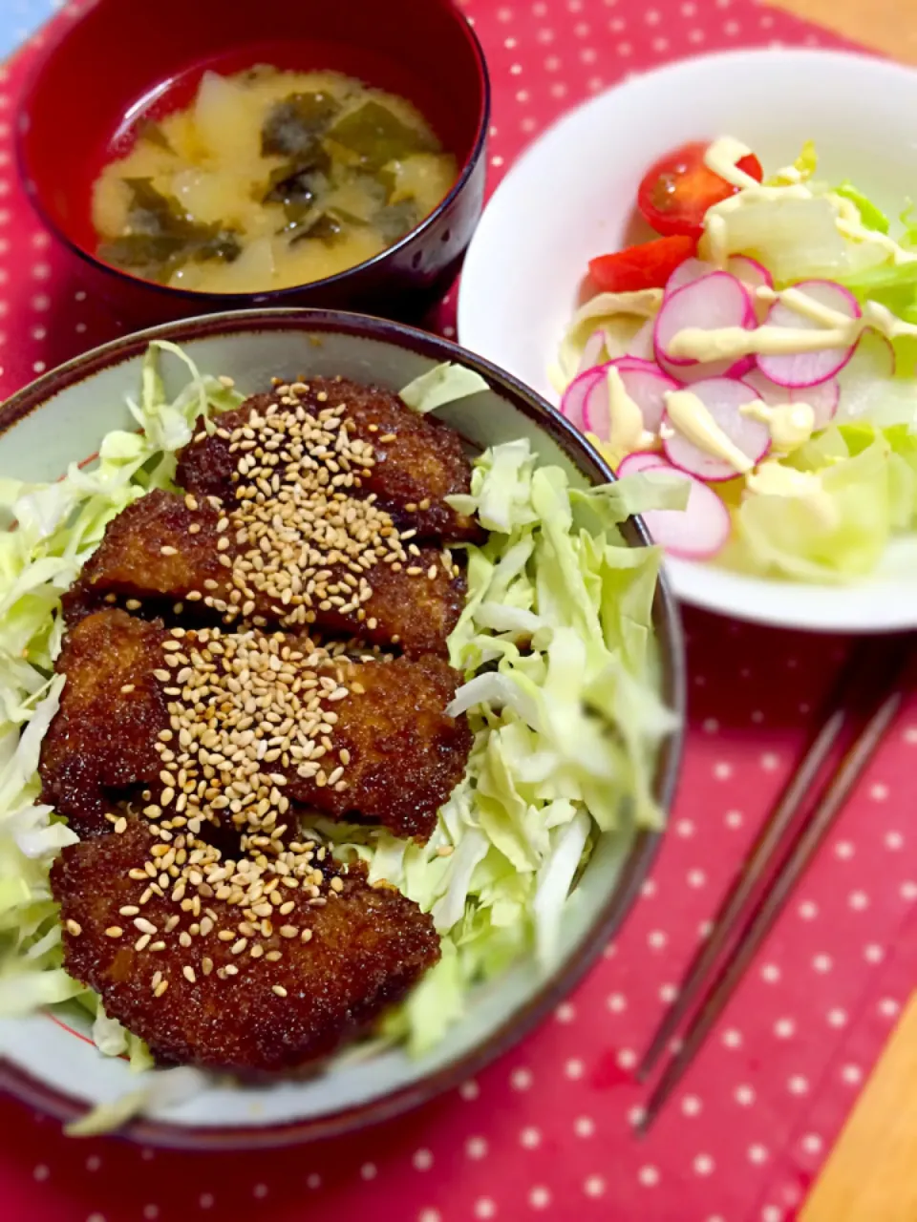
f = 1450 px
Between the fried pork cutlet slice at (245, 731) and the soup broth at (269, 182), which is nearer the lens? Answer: The nearer one is the fried pork cutlet slice.
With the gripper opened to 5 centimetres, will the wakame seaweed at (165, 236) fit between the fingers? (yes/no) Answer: yes
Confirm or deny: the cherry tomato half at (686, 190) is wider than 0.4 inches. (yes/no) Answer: yes
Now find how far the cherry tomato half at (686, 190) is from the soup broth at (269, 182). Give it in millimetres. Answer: It's about 107 millimetres.
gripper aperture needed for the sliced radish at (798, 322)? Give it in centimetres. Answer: It's about 2.8 centimetres across.
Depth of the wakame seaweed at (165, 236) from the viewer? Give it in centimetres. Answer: Around 36.4 centimetres.
